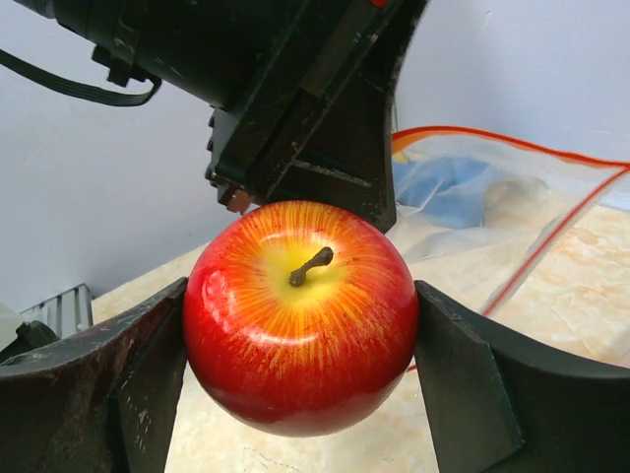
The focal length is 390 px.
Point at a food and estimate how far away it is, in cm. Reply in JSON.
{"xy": [300, 350], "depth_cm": 9.8}
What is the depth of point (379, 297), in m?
0.109
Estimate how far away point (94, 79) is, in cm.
60.3
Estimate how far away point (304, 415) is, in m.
0.101
